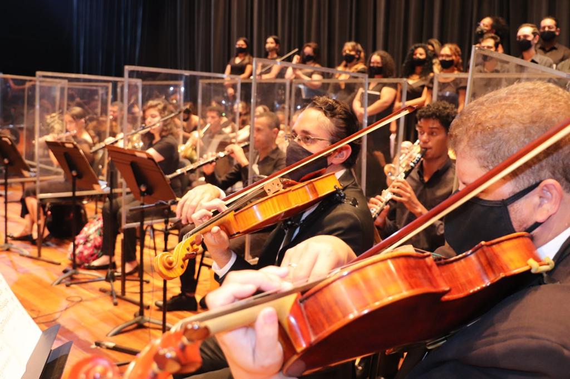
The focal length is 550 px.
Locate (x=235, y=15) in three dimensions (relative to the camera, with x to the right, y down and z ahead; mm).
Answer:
(-954, -3330, 10469)

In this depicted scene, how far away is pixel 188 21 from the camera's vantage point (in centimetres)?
1160

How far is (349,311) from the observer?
0.90 meters

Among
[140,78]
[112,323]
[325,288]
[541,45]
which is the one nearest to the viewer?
[325,288]

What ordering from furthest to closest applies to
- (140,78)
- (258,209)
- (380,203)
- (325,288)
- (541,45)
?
(541,45)
(140,78)
(380,203)
(258,209)
(325,288)

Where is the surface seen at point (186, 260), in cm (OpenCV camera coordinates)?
(-35, 25, 192)

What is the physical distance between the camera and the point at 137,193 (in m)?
3.69

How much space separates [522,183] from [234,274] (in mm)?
643

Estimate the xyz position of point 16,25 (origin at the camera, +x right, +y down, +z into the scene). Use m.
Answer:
(-6.02, -3.68, 12.29)

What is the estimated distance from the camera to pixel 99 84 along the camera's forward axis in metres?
6.34

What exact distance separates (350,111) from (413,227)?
1262 mm

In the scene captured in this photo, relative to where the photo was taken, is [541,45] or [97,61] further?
[97,61]

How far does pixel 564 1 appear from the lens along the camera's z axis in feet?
21.0

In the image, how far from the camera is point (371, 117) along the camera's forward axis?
4.36m

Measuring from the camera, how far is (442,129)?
3.32 meters

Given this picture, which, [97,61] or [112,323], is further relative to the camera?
[97,61]

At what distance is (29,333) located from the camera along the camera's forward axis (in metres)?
1.35

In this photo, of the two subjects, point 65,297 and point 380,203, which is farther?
point 65,297

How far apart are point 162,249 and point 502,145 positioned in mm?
5033

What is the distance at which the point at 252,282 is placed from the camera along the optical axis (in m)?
1.00

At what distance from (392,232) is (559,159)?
2.08m

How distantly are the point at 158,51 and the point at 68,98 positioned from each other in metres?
6.67

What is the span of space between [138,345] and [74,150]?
5.75 feet
